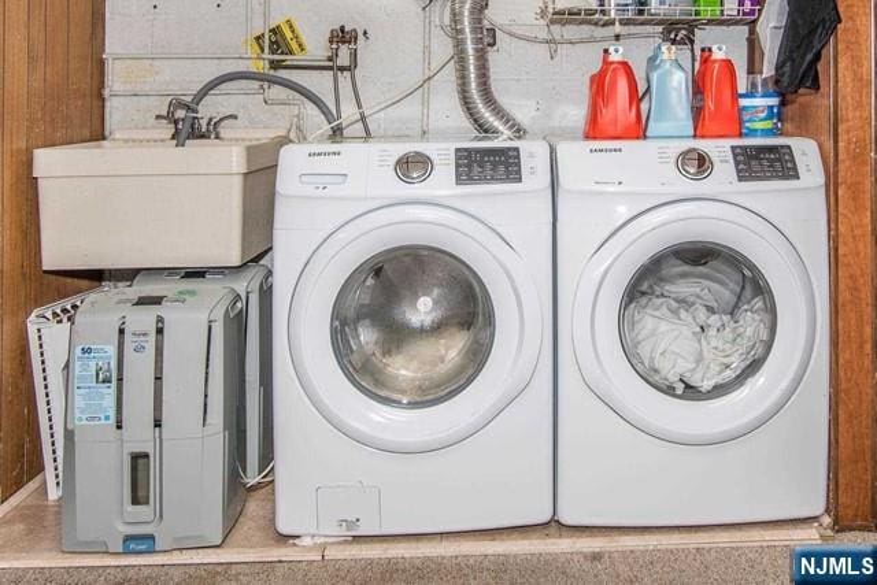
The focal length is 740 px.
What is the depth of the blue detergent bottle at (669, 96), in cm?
194.5
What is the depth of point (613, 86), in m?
1.93
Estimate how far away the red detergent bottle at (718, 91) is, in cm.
193.9
